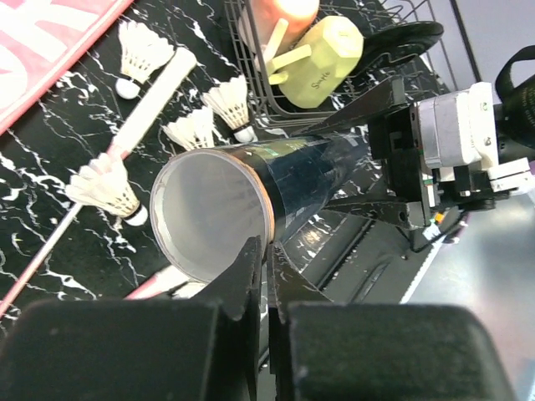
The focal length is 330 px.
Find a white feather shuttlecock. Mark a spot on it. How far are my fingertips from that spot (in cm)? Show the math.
Where the fingertips would meet: at (264, 245), depth: about 14.9 cm
White feather shuttlecock: at (101, 185), depth: about 33.3 cm
Ahead = object depth - fingertip depth = 33.3 - 14.9 = 18.4 cm
Right of the fingertips: about -17.0 cm
Down from the fingertips: about -3.7 cm
Total distance = sqrt(ahead^2 + right^2 + down^2) = sqrt(18.4^2 + (-17.0)^2 + (-3.7)^2) = 25.3 cm
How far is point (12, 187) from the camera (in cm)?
34.5
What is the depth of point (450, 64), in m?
0.704
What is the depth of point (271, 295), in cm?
8.5
